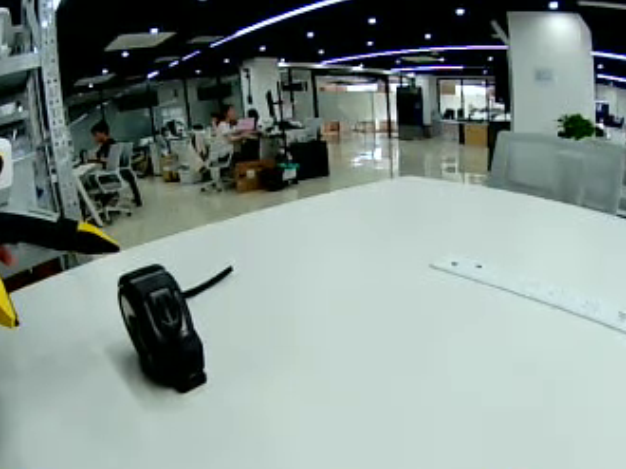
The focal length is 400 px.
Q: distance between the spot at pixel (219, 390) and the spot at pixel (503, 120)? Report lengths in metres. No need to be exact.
5.89 m
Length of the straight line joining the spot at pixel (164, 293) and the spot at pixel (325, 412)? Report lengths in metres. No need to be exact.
0.15 m
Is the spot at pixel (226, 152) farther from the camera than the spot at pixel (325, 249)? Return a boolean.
True
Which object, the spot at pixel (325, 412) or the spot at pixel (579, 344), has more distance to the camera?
The spot at pixel (579, 344)
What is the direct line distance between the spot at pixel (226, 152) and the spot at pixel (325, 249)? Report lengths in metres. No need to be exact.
4.82 m
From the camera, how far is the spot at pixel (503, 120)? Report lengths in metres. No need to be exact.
5.14 m
